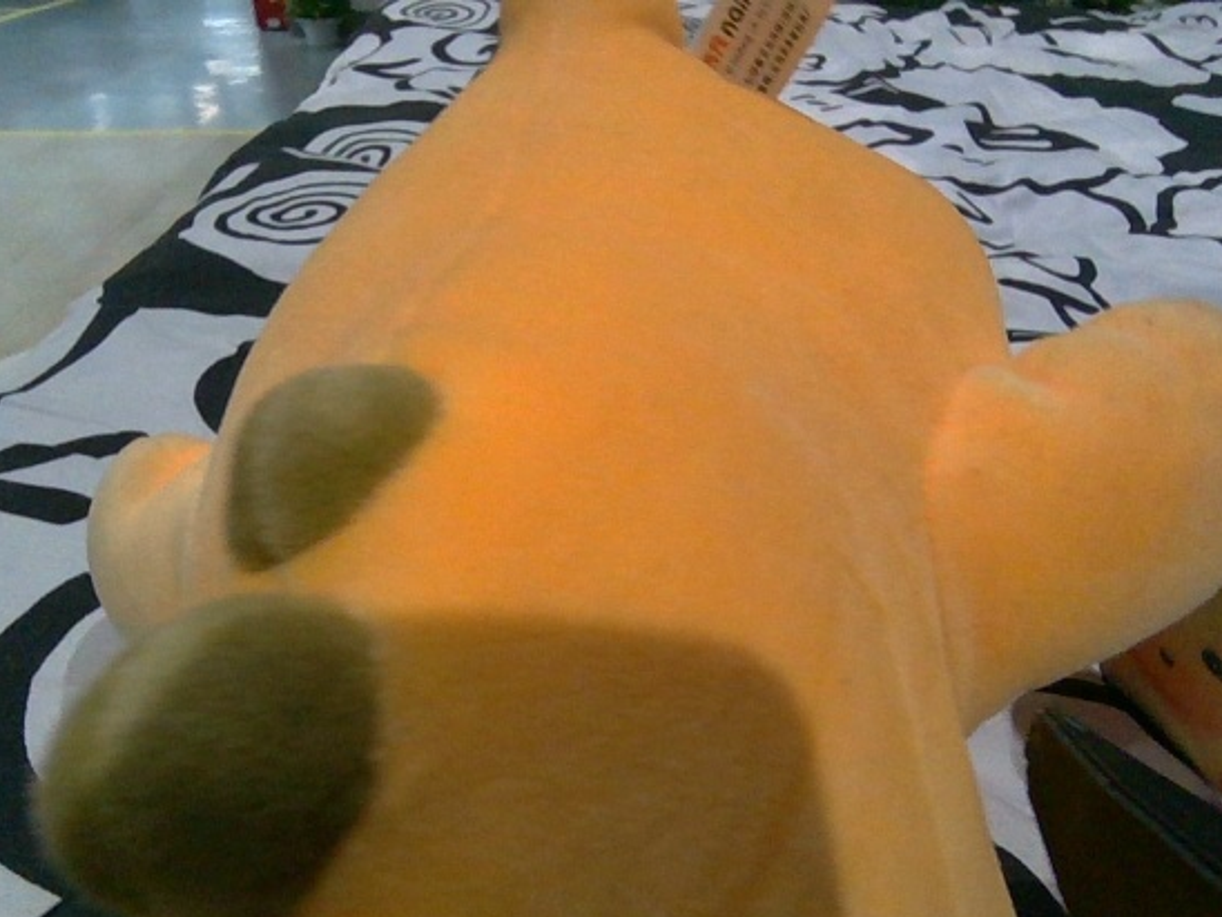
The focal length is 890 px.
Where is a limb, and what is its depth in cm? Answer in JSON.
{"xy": [1138, 469], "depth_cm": 10.9}
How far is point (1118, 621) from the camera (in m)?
0.112
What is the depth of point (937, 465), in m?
0.103
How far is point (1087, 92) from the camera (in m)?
0.728
